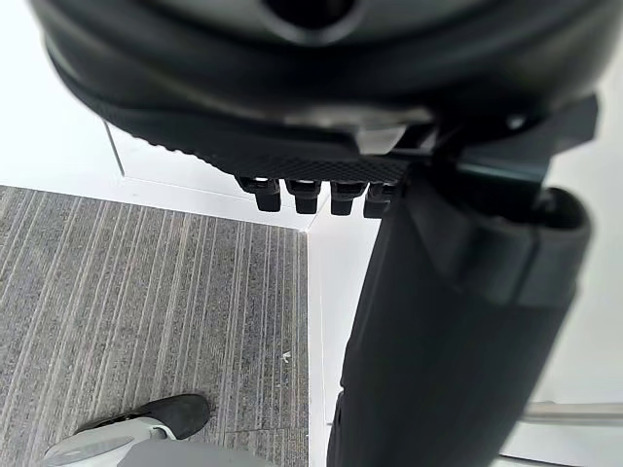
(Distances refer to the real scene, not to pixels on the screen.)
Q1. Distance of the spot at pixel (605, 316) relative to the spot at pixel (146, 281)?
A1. 643 mm

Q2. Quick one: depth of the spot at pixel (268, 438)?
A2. 534 mm

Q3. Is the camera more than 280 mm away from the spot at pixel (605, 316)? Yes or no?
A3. No

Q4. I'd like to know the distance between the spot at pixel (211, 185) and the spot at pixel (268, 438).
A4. 489 mm

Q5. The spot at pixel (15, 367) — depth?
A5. 448 mm

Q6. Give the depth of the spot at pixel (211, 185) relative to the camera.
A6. 573 mm

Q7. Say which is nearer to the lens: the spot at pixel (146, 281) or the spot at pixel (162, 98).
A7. The spot at pixel (162, 98)

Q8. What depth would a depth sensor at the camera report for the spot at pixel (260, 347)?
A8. 590 mm

